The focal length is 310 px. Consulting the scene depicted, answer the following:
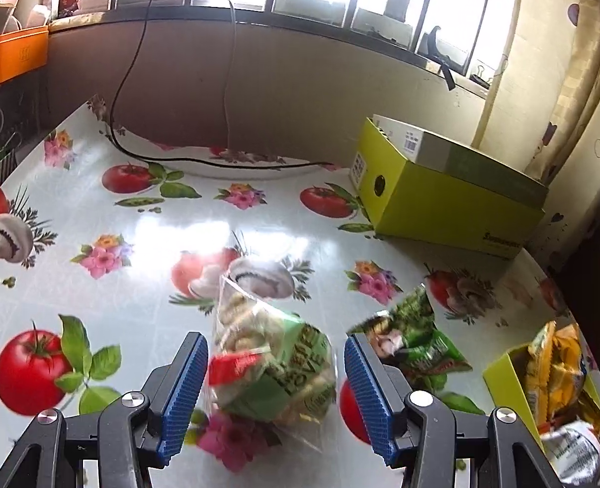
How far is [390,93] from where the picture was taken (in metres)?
0.53

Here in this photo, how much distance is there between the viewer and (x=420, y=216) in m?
0.34

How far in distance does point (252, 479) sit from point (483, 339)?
0.25 m

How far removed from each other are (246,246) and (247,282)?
4.6 cm

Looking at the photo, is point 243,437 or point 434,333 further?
point 434,333

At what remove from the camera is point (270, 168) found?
414 millimetres

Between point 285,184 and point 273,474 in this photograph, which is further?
point 285,184

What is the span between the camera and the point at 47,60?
33.1 cm

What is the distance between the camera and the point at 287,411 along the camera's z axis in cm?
15.0

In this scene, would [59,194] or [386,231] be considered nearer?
[59,194]

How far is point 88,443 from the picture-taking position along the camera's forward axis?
54mm

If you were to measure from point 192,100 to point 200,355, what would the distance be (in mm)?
499

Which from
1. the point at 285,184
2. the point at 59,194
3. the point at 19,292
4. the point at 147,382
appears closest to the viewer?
the point at 147,382

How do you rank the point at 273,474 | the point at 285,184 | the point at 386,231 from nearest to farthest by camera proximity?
the point at 273,474
the point at 386,231
the point at 285,184

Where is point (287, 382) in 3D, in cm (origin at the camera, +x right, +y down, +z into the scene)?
(-0.6, 7.4, 15.1)

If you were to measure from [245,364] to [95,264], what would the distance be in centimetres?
17.0

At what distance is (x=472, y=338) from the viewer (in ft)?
0.84

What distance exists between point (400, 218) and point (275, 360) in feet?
0.81

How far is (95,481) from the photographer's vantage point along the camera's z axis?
0.10 meters

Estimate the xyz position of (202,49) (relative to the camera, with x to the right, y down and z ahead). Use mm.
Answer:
(-155, -332, 423)

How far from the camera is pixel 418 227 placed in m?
0.35

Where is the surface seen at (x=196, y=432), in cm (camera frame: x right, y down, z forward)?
(-5.8, 10.8, 14.5)

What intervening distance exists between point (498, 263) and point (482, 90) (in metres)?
0.41
